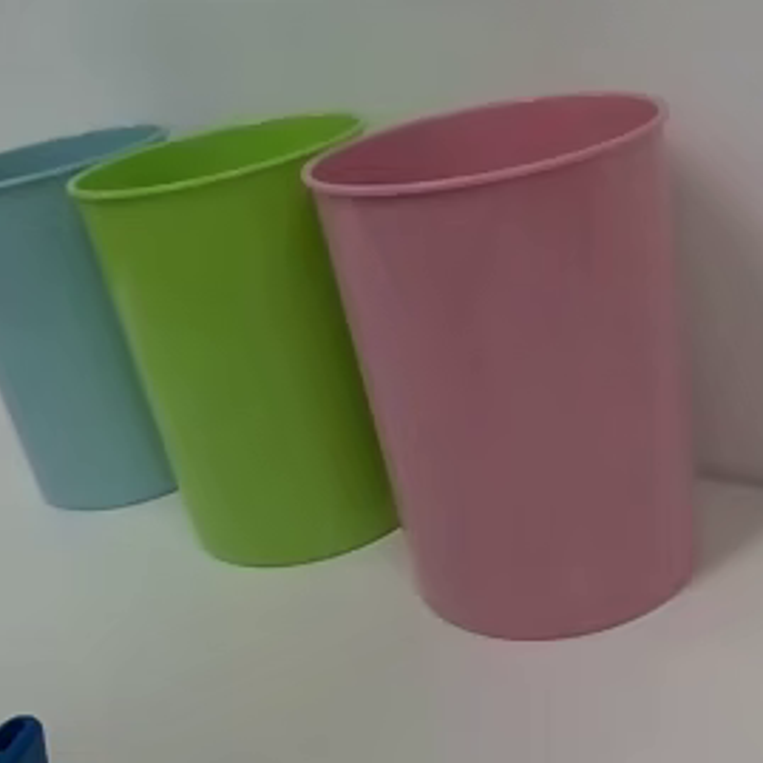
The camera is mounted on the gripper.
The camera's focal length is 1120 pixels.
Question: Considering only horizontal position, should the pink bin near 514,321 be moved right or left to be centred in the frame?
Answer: Left.

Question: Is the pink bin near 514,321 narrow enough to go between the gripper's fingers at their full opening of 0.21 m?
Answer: Yes.

